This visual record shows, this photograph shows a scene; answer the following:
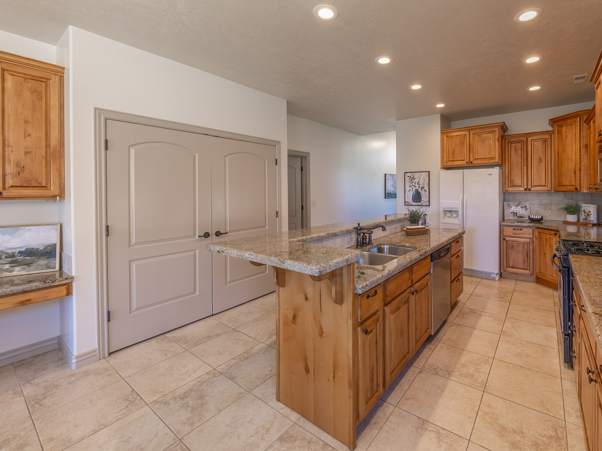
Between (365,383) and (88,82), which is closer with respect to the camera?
(365,383)

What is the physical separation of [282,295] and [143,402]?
1.24 metres

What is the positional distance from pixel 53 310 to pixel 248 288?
173 centimetres

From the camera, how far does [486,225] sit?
3.99 m

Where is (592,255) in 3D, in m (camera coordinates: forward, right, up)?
(1.92, 2.27, -0.24)

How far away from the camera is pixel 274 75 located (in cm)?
318

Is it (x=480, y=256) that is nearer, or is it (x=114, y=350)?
(x=114, y=350)

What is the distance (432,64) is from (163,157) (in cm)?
285

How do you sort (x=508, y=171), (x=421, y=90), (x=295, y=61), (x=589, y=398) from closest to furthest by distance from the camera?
(x=589, y=398) < (x=295, y=61) < (x=421, y=90) < (x=508, y=171)

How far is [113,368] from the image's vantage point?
2828 millimetres

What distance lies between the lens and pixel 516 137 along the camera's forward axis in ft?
12.8

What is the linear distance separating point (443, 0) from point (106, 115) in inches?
112

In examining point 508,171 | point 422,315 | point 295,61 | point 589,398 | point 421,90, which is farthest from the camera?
point 508,171

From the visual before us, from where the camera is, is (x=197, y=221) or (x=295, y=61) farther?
(x=197, y=221)

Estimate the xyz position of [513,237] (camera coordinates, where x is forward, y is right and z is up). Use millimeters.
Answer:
(3895, 3230, -167)

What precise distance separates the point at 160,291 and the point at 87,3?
2.43 meters

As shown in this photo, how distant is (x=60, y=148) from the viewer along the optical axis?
2.74m

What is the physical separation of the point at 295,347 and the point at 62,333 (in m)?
2.41

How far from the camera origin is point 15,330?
307cm

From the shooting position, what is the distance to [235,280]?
12.5 feet

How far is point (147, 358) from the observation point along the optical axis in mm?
2920

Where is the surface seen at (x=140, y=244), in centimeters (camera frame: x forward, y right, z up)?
(310, -141, -13)

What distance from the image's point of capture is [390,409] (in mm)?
1988
